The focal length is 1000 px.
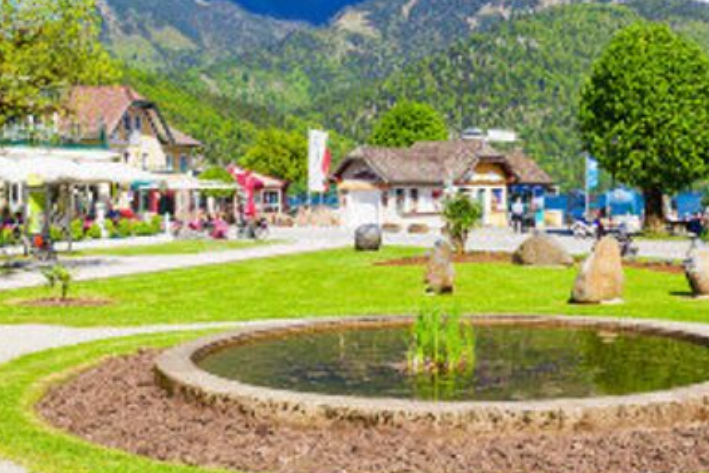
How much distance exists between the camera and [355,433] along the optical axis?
376 inches

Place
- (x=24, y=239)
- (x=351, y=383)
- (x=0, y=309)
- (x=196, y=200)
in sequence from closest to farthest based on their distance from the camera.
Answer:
1. (x=351, y=383)
2. (x=0, y=309)
3. (x=24, y=239)
4. (x=196, y=200)

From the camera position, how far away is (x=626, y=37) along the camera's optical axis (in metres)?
50.8

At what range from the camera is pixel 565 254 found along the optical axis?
31015 mm

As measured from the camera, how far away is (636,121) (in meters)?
49.1

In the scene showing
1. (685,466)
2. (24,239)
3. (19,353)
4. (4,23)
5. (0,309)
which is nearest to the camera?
(685,466)

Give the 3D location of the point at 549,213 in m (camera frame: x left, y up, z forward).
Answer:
(-13.09, 1.55, 66.22)

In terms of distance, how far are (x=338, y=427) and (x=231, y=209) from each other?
65.3m

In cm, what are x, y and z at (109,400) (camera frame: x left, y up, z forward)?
(280, -188, 1164)

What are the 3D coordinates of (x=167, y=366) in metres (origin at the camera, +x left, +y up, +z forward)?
(2.19, -1.53, 11.87)

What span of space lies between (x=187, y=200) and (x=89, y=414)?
200 ft

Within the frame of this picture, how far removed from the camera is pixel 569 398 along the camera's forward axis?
10.6m

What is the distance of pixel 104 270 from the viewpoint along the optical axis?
2959 centimetres

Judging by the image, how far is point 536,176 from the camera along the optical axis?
77307mm

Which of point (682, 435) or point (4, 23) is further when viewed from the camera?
point (4, 23)

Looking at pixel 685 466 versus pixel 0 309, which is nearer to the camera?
pixel 685 466

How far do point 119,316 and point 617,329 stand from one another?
369 inches

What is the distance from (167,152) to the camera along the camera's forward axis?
79.4 m

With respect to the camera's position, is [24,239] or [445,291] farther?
[24,239]

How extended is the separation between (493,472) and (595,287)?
12403mm

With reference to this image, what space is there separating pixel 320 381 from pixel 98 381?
2.83 metres

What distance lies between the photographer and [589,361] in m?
13.4

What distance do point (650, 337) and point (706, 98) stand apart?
37.8m
